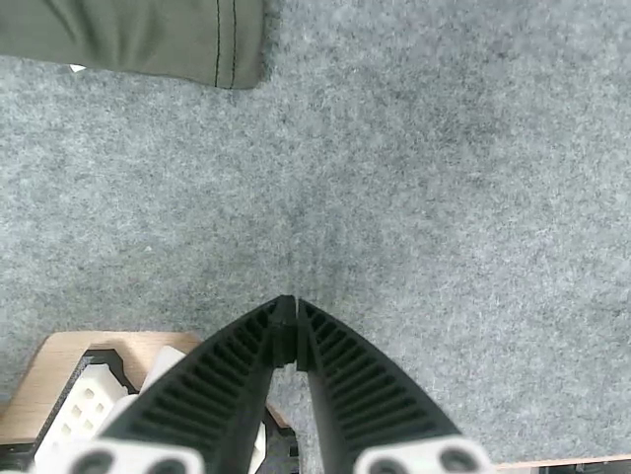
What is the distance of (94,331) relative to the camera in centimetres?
21.9

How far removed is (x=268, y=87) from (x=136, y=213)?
8.5cm

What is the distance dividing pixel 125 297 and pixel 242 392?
144 millimetres

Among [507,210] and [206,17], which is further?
[507,210]

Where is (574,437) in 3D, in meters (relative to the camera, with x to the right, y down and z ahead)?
(0.154, 0.124, 0.276)

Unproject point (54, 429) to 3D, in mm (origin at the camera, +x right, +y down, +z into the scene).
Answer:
(-130, 92, 214)

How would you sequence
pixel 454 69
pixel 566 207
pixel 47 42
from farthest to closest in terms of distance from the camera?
pixel 566 207, pixel 454 69, pixel 47 42

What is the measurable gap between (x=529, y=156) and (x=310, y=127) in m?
0.116

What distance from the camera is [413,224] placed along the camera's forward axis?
231mm

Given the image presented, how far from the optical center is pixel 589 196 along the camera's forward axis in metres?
0.242

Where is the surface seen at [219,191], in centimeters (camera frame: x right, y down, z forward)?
(-5.0, -2.2, 21.1)

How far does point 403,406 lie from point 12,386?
22.0cm

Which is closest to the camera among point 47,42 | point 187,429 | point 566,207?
point 187,429

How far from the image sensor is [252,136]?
0.209 meters

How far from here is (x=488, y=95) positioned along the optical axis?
0.727ft

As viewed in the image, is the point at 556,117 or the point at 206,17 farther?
the point at 556,117

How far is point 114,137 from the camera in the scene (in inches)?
7.90

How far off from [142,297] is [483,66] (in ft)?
0.657

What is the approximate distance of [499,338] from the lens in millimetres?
254

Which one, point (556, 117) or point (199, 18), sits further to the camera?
point (556, 117)

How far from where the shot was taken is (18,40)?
7.37 inches

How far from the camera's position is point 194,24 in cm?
19.5

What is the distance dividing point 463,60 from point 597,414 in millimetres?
227
